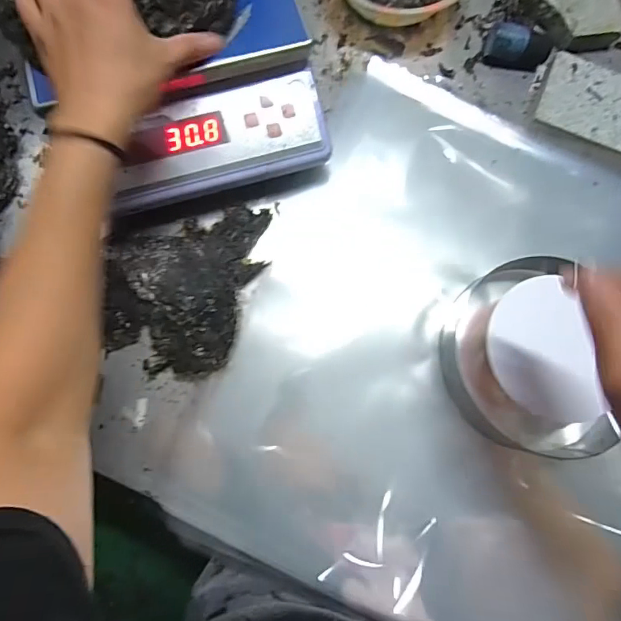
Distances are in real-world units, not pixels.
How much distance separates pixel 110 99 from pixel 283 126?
203 millimetres

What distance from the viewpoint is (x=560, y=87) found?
1.745 ft

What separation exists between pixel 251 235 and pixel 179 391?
7.31 inches

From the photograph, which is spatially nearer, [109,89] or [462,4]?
[109,89]

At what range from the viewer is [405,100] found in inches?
20.90

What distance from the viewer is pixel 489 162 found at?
1.752ft

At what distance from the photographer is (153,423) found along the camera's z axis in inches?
18.43

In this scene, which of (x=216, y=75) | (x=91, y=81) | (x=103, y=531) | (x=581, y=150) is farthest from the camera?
(x=103, y=531)

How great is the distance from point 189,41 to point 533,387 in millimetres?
432

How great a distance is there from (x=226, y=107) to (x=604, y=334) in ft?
1.275

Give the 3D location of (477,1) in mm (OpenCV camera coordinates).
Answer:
(218, -407, 581)

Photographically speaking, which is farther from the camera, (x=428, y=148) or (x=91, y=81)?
(x=428, y=148)

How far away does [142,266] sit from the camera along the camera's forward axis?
1.555 feet

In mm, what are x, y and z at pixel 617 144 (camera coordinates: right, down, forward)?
(351, -192, 523)

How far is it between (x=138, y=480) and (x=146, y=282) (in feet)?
0.655

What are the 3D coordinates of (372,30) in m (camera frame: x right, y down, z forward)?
(0.079, -0.362, 0.566)

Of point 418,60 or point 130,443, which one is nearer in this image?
point 130,443

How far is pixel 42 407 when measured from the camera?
0.934ft

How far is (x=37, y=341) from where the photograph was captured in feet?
0.928

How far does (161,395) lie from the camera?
474 millimetres

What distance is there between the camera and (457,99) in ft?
1.754

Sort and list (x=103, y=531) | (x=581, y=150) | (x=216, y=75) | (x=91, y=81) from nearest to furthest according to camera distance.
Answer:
(x=91, y=81) < (x=216, y=75) < (x=581, y=150) < (x=103, y=531)

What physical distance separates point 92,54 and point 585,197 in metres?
0.536
